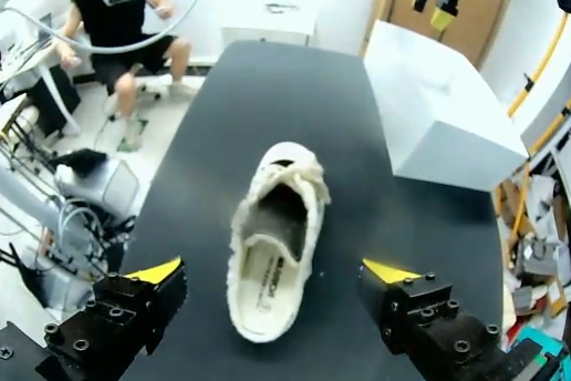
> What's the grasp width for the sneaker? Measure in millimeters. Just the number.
82
